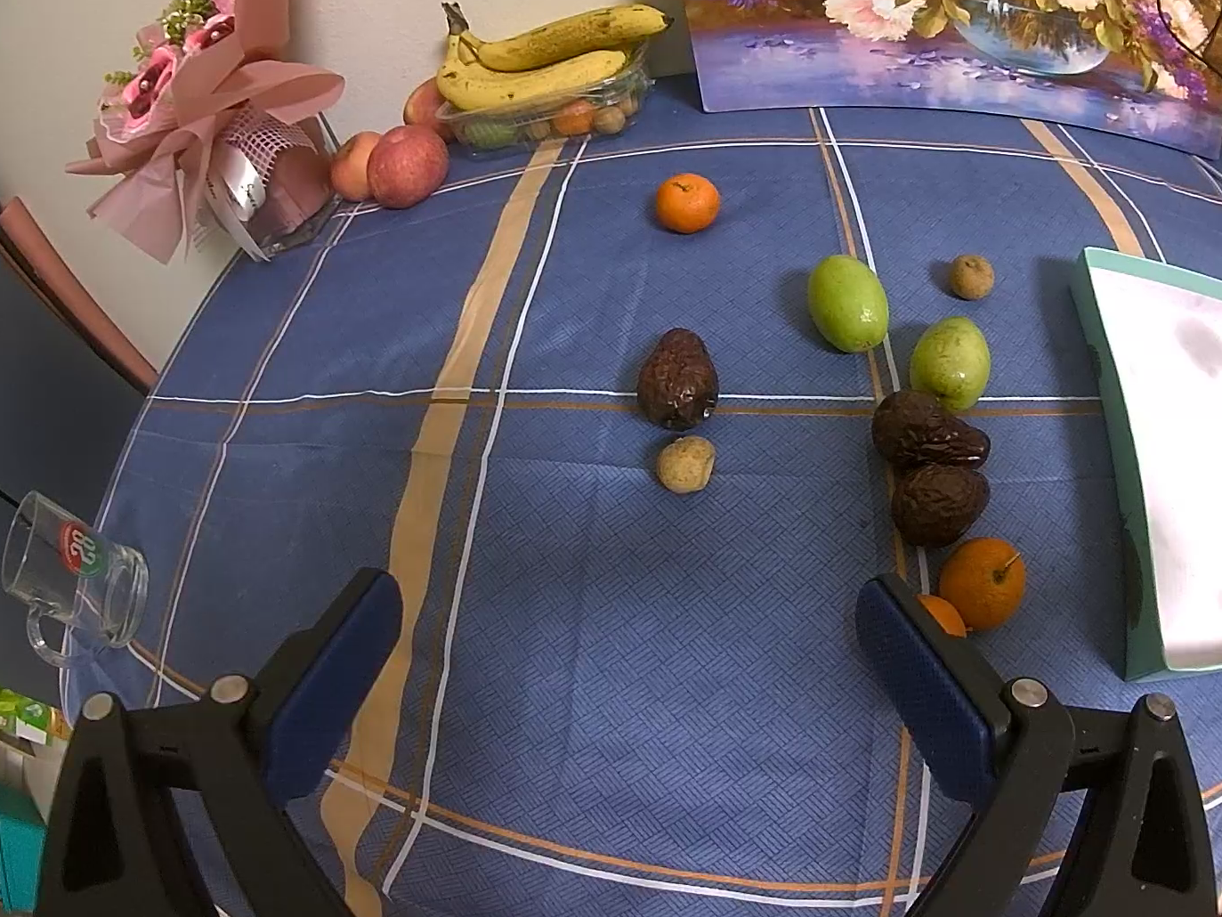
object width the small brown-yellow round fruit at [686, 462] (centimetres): 2
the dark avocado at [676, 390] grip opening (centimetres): 4
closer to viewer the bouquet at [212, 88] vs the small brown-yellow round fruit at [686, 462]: small brown-yellow round fruit
